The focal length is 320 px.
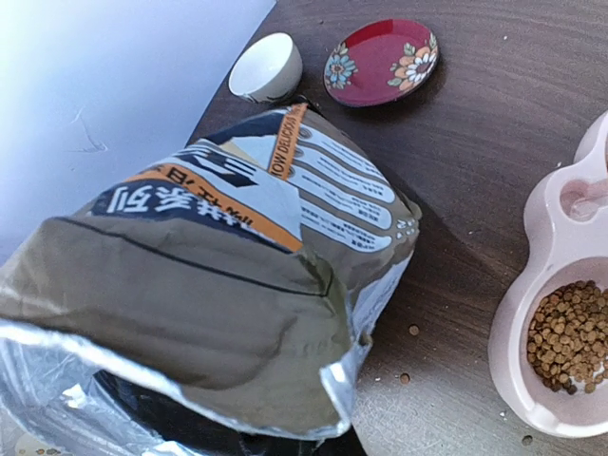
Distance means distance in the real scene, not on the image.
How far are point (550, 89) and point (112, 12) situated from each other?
680 millimetres

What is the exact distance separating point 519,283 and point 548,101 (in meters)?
0.196

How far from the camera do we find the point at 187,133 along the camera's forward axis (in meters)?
0.632

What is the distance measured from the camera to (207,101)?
2.085 ft

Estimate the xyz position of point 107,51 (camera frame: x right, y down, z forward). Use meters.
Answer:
(-0.367, -0.318, 0.450)

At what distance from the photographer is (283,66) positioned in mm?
388

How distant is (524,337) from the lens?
198 mm

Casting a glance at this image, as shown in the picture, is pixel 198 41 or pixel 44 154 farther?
pixel 198 41

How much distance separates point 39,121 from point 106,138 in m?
0.141

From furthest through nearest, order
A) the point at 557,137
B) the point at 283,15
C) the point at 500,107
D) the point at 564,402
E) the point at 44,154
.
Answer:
the point at 283,15, the point at 44,154, the point at 500,107, the point at 557,137, the point at 564,402

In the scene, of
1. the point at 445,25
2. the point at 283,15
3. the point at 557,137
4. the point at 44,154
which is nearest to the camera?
the point at 557,137

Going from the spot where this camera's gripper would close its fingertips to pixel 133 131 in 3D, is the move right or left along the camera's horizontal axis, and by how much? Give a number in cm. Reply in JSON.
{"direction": "left", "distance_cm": 34.4}

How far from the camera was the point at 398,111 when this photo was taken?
0.349 meters

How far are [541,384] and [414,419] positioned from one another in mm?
117

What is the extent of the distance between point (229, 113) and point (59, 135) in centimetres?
32.5

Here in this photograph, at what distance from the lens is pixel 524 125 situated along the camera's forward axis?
26.4cm

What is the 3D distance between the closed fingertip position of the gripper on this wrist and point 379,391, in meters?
0.217

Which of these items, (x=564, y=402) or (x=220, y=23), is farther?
(x=220, y=23)

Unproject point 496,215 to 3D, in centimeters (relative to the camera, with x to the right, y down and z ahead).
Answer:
(17.2, -1.0, 26.1)

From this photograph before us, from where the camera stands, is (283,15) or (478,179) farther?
(283,15)

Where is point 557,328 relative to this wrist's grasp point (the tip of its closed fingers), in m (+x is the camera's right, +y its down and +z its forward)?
(0.189, 0.024, 0.096)

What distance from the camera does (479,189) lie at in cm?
27.7

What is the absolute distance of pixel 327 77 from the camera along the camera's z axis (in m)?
0.403

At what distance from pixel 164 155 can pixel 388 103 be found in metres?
0.468

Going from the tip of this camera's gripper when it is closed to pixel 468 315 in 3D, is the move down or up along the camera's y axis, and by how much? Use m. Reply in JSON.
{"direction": "down", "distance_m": 0.024}

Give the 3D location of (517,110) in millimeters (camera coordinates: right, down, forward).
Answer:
(216, -119, 272)

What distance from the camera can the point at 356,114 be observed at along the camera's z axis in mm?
381
